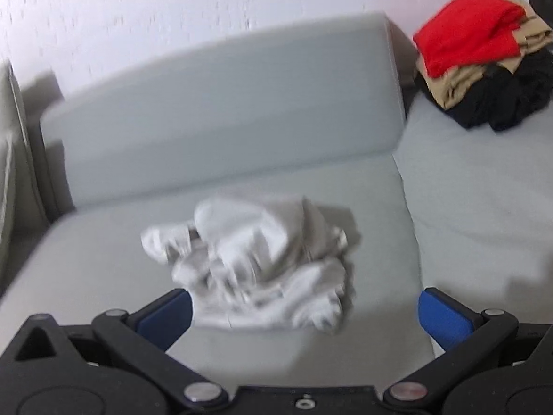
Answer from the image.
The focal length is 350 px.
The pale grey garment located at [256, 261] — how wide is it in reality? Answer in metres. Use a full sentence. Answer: The breadth of the pale grey garment located at [256, 261] is about 0.164 meters.
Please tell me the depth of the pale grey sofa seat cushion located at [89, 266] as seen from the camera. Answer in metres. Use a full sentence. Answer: The camera is separated from the pale grey sofa seat cushion located at [89, 266] by 0.569 meters.
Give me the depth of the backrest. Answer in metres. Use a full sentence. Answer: Relative to the camera, the backrest sits at a depth of 0.626 meters.
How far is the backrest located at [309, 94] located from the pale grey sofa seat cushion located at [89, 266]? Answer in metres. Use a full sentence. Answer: The straight-line distance between the backrest located at [309, 94] and the pale grey sofa seat cushion located at [89, 266] is 0.534 meters.
